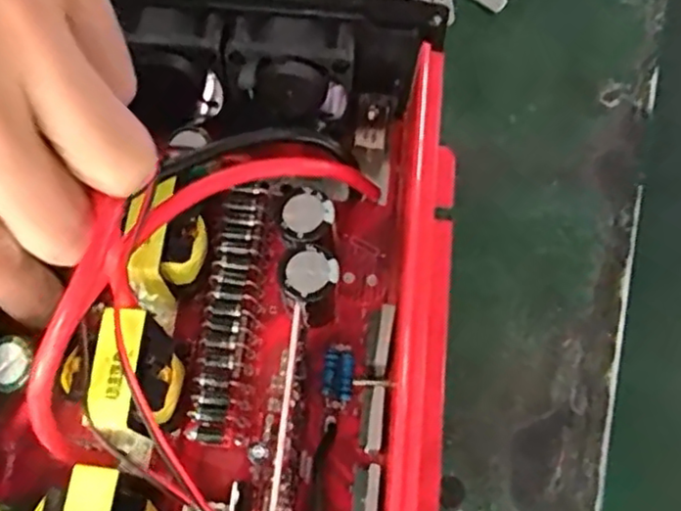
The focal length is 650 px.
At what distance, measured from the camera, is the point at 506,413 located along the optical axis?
21.9 centimetres

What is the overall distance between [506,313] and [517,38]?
0.399 feet

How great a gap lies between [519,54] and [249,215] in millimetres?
142

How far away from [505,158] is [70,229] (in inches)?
6.62

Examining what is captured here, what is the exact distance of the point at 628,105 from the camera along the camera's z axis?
27.0 cm

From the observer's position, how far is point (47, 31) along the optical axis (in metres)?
0.14

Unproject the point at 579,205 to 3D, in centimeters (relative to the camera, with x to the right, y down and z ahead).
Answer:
(8.8, -1.7, 24.9)

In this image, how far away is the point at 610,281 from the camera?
241 millimetres

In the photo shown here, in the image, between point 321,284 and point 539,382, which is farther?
point 539,382

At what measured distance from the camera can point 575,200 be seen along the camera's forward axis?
0.821 feet

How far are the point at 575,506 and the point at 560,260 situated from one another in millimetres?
86

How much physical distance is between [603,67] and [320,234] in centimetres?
15.7

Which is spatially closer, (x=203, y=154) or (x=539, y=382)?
(x=203, y=154)

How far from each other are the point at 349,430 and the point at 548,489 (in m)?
0.07

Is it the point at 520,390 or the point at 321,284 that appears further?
the point at 520,390

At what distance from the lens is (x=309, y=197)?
0.636 feet

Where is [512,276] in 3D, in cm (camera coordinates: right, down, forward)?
(6.2, 0.9, 24.2)

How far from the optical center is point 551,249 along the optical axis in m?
0.24

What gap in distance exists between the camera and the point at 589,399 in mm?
220

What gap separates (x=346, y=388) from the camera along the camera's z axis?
0.650 ft

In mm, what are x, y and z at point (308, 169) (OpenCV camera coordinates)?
(-10, -24, 198)
